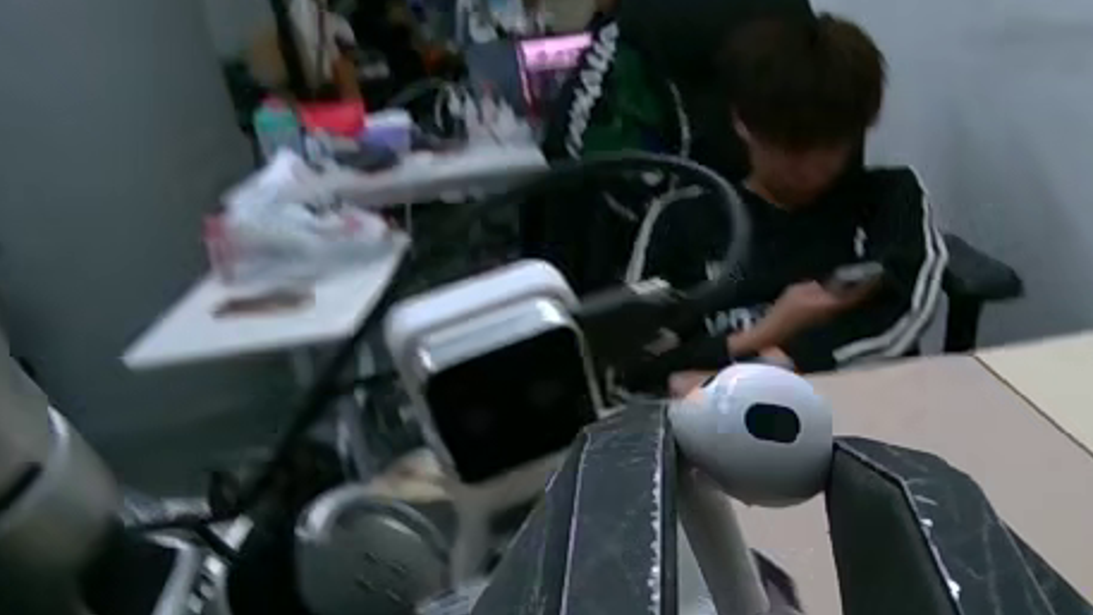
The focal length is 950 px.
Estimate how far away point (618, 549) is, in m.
0.070
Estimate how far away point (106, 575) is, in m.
0.332
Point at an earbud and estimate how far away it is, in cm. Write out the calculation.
Location: (754, 429)
Endpoints: (750, 364), (750, 503)
Size in the image = 503 − 364 = 139 px
Physical size ≈ 1.6 cm
Depth = focal length × physical size ÷ size in the image = 950 × 1.6 ÷ 139 = 10.9 cm
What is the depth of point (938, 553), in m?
0.071
